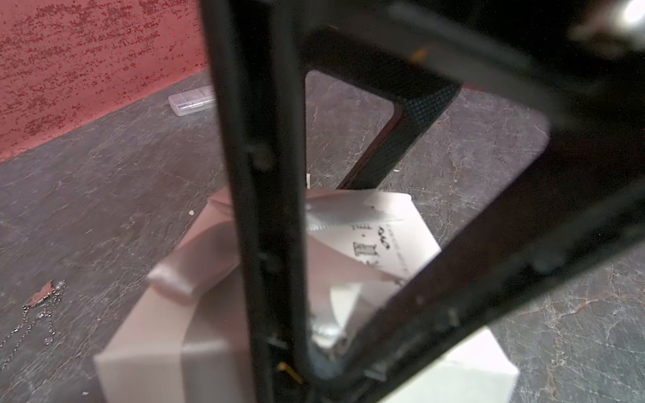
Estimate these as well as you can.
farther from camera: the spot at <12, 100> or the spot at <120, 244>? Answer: The spot at <12, 100>.
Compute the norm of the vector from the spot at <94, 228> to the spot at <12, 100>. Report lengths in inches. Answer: 10.1 inches.
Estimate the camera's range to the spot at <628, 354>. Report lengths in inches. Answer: 9.7 inches.
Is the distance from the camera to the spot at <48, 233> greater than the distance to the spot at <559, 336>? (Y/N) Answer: Y.
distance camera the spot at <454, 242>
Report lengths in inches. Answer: 2.0 inches.
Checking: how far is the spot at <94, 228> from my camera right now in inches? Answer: 12.9 inches.
